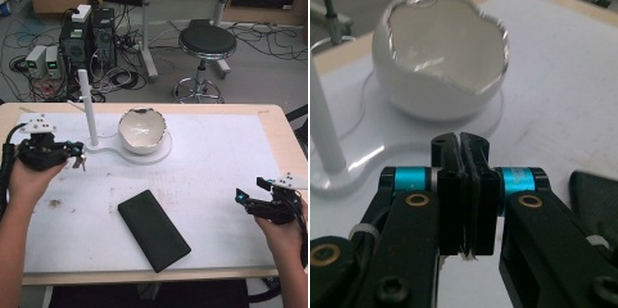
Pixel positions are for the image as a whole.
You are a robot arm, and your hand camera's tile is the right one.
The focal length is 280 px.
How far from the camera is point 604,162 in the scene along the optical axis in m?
0.317

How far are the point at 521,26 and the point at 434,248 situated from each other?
0.514 meters

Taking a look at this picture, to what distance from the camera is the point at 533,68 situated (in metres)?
0.417

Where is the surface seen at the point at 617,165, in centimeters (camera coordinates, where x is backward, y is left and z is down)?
(-31.7, -16.3, 1.2)

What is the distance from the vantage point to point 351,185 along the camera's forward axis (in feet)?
0.790

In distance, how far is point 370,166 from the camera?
0.849ft

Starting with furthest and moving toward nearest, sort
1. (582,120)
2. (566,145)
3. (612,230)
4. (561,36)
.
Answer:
(561,36) → (582,120) → (566,145) → (612,230)

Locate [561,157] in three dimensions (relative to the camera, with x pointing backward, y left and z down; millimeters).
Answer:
(-312, -103, 3)

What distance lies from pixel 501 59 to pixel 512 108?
78 mm

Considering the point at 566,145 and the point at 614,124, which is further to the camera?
the point at 614,124

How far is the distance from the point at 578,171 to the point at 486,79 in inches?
5.19

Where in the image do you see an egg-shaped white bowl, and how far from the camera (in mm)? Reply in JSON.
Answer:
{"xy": [444, 63], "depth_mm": 316}

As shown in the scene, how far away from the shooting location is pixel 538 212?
0.239 feet

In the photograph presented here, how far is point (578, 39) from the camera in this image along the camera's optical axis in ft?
1.612

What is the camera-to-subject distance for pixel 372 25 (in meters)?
1.677

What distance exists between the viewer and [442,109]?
0.261 m

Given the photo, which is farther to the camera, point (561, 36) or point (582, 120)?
point (561, 36)

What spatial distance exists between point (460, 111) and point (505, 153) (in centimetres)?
7.2
